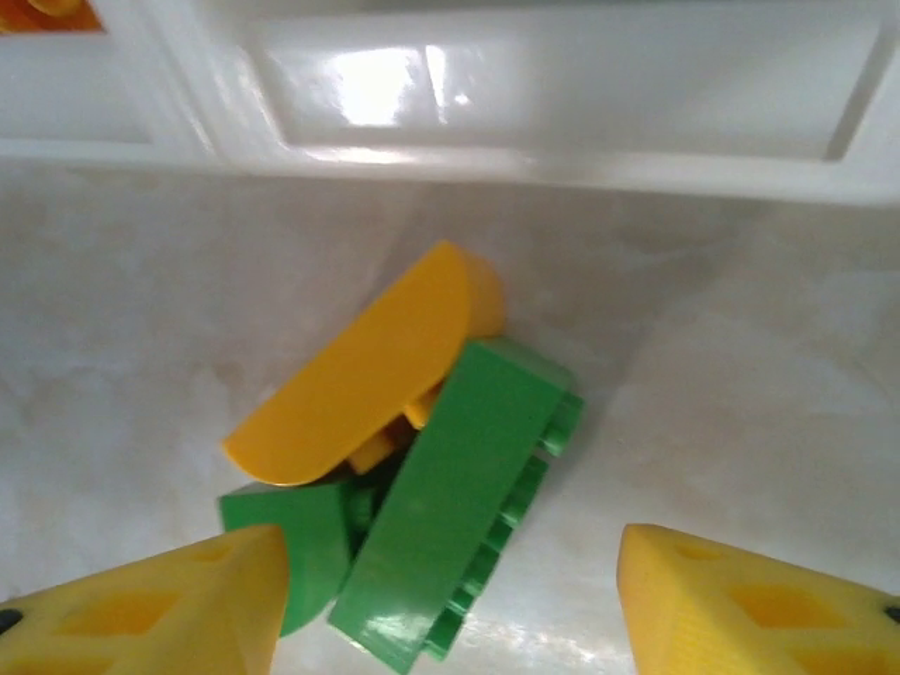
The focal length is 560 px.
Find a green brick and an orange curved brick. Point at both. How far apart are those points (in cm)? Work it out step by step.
Green brick: at (470, 477), depth: about 9.9 cm
Orange curved brick: at (332, 415), depth: about 10.7 cm
Gap across the image: about 2.8 cm
Depth gap = 10.7 - 9.9 = 0.8 cm
Straight-line distance = sqrt(gap across the image^2 + depth gap^2) = sqrt(2.8^2 + 0.8^2) = 2.9 cm
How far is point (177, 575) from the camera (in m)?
0.07
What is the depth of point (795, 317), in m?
0.11
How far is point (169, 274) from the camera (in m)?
0.15
